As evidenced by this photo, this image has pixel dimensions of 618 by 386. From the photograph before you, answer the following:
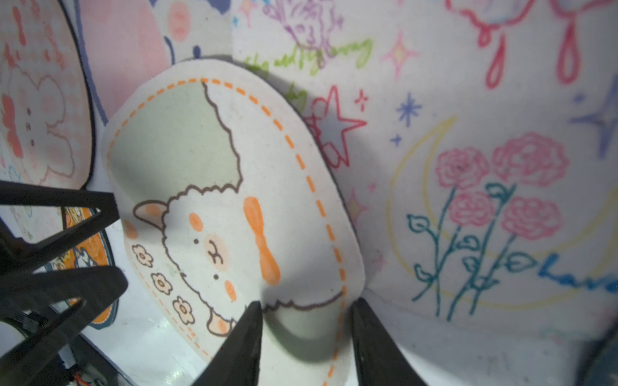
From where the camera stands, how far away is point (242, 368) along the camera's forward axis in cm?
6.9

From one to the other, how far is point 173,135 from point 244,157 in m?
0.043

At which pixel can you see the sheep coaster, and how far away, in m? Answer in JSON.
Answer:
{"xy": [234, 166], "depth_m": 0.095}

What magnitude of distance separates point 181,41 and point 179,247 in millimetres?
104

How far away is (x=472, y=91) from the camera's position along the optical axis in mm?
64

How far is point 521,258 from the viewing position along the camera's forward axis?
6.8 centimetres

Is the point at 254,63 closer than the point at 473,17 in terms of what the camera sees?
No

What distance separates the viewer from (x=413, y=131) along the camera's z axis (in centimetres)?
7.2

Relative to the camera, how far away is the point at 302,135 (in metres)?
0.083

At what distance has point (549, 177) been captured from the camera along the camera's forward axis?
0.061 metres

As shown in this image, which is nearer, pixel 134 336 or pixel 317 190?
pixel 317 190

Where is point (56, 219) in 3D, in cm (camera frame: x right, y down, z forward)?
(-24.1, 2.7, 21.0)

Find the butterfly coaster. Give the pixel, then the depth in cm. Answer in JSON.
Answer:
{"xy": [95, 249], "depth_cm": 19.3}

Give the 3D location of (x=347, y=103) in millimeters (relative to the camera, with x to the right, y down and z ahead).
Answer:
(15, -29, 79)

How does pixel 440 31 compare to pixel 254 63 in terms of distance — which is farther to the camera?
pixel 254 63

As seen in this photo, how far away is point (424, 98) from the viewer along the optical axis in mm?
69

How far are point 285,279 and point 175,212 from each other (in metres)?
0.072

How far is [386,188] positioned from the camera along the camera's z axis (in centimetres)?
8.0

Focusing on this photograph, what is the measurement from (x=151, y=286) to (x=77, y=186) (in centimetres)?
10.3
